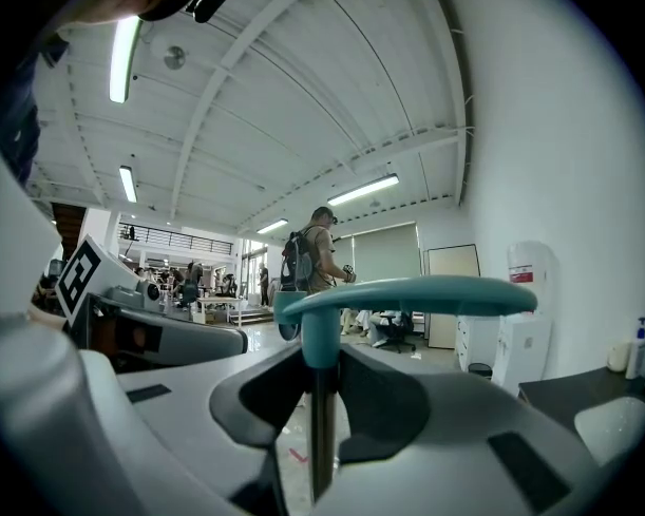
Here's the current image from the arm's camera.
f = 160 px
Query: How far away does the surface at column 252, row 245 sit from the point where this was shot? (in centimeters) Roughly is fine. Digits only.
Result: 563
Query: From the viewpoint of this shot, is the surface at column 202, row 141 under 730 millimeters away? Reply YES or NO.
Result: NO
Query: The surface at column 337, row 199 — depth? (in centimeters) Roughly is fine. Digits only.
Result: 259
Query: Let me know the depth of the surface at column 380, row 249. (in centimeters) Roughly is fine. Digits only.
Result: 401
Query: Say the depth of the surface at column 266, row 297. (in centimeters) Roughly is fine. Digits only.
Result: 527
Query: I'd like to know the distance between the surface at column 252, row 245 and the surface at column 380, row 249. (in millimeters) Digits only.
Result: 4422
